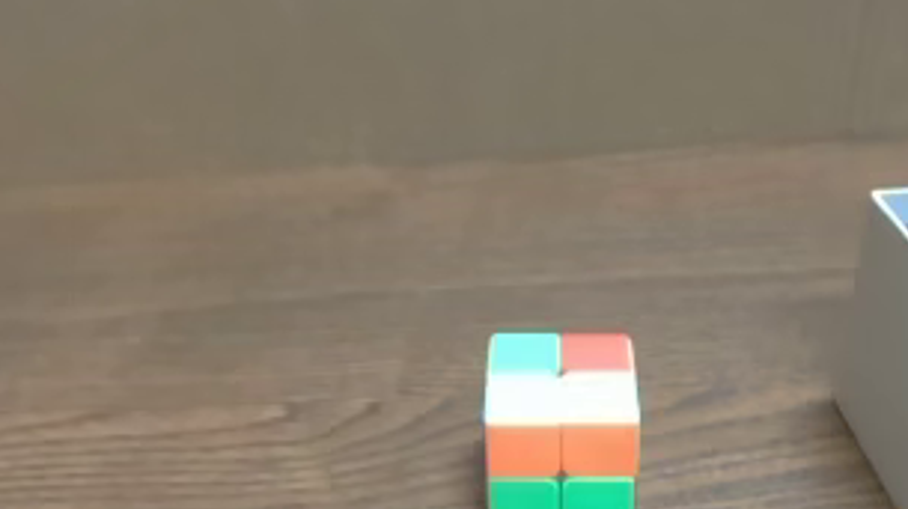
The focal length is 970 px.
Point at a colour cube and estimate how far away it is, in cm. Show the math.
Location: (561, 379)
Edges: (486, 433), (638, 433)
Apparent size = 638 - 486 = 152 px
Real size ≈ 4.8 cm
Distance from the camera = focal length · real size / apparent size = 970 · 4.8 / 152 = 30.6 cm
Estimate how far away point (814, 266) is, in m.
0.470
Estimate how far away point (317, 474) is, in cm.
36.6
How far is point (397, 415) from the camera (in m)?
0.393
